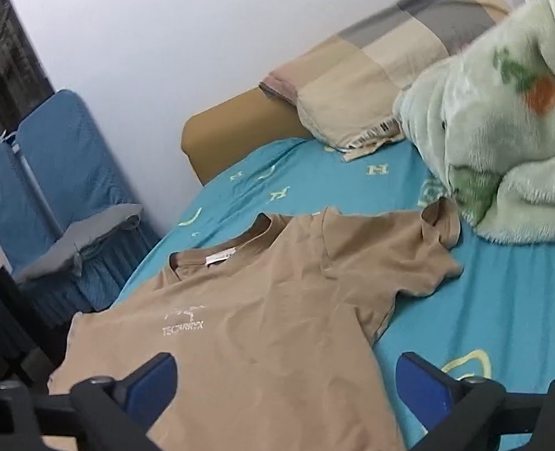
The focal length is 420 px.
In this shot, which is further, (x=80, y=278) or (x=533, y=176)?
(x=80, y=278)

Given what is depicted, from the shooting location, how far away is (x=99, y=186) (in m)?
1.435

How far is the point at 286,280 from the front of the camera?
50.8cm

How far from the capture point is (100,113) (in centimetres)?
137.8

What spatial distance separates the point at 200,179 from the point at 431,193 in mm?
835

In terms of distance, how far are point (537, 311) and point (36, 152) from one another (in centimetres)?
165.0

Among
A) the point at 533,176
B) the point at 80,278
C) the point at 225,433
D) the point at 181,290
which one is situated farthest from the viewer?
the point at 80,278

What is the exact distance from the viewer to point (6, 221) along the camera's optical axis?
5.098ft

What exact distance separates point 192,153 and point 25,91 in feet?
3.156

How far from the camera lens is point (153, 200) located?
1.499 metres

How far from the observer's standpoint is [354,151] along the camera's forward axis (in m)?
0.851

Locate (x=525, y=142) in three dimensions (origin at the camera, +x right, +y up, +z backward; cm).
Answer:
(25.3, 9.0, -36.8)

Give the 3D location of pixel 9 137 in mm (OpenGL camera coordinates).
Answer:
(-1150, 401, -1497)

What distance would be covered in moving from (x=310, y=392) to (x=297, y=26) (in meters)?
1.086

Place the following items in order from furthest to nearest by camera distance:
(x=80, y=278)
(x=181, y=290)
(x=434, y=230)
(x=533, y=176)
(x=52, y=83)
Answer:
(x=52, y=83) > (x=80, y=278) > (x=181, y=290) > (x=434, y=230) > (x=533, y=176)

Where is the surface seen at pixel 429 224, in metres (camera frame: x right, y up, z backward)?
(0.195, 0.004, -0.510)

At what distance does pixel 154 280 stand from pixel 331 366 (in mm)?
412

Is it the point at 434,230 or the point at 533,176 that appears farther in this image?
the point at 434,230

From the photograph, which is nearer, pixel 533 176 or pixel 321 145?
pixel 533 176

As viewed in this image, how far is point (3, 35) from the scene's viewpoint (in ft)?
4.481

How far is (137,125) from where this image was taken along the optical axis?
4.500ft

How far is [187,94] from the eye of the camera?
1288 mm

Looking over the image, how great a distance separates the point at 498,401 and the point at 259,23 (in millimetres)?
1260
